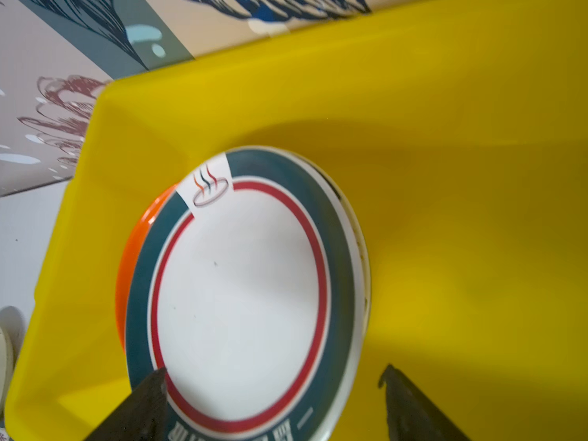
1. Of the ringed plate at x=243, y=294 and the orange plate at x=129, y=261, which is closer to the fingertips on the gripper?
the ringed plate
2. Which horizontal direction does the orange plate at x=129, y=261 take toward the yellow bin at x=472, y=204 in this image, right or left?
right
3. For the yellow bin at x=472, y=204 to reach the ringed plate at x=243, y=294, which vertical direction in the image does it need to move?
down
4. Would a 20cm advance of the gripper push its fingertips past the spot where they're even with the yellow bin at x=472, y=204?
yes
